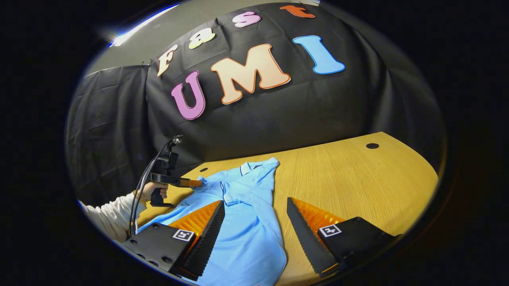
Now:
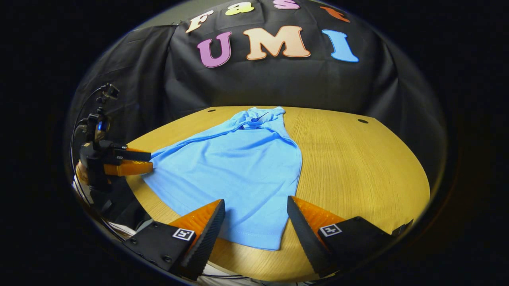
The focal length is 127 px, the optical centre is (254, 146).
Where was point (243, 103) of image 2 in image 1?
[237, 155]
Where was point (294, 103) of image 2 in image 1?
[291, 145]
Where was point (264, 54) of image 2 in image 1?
[239, 93]
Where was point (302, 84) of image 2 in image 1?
[293, 120]
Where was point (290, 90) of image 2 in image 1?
[281, 130]
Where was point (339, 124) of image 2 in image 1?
[349, 168]
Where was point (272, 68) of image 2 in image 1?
[254, 109]
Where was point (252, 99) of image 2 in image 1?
[245, 151]
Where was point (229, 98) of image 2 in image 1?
[219, 151]
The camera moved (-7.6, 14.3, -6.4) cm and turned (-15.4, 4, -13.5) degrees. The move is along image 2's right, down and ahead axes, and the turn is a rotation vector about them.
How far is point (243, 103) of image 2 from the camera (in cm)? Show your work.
In image 1: (237, 155)
Lens distortion: too large to triangulate
Depth by eye ≈ 76.2 cm
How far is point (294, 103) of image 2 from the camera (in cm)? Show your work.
In image 1: (291, 145)
Lens distortion: too large to triangulate
Depth by eye ≈ 66.4 cm
